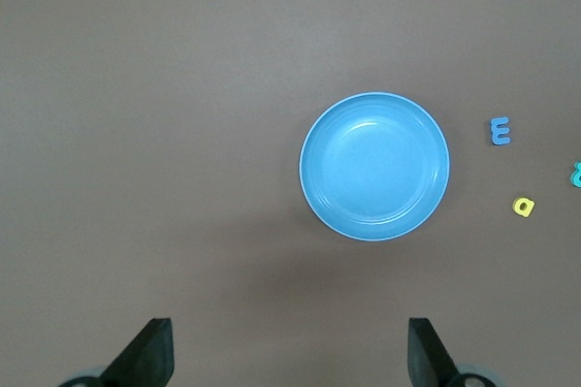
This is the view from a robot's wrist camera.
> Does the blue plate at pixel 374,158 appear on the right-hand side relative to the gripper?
Yes.
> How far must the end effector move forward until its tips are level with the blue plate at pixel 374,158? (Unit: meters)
0.384
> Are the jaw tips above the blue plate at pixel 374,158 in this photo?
No.
